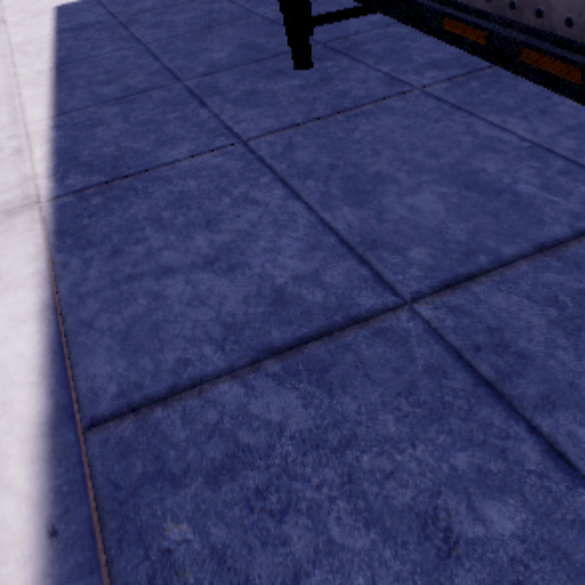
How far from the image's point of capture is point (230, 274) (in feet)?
9.10

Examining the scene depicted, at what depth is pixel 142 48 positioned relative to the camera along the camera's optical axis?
567 cm

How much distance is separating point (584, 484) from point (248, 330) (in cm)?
115

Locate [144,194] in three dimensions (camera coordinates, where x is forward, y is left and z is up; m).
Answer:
(3.41, 0.81, 0.54)

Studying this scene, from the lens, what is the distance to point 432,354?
7.60 feet

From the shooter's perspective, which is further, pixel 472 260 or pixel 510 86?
pixel 510 86

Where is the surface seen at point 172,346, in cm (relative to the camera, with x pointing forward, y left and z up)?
(246, 46, -19)

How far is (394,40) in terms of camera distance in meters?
4.96

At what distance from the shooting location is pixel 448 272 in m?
2.64

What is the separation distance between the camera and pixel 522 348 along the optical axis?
2.30 meters

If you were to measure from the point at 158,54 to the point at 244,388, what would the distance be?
416 centimetres

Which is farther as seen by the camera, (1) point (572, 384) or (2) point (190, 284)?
(2) point (190, 284)

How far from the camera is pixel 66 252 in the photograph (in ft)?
9.97

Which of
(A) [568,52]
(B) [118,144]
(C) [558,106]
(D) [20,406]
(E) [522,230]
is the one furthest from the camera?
(B) [118,144]

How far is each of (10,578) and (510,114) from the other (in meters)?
3.25

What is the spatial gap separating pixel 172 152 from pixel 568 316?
7.78 feet

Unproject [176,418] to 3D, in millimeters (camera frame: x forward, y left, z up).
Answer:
(2200, 390, -394)

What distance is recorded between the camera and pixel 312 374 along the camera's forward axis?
2.29m

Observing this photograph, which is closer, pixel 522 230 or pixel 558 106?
pixel 522 230

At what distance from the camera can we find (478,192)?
307 centimetres

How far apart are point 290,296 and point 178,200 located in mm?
1038

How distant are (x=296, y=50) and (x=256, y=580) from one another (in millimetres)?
3766

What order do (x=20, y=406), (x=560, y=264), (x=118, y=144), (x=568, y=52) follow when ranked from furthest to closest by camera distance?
(x=118, y=144), (x=560, y=264), (x=20, y=406), (x=568, y=52)
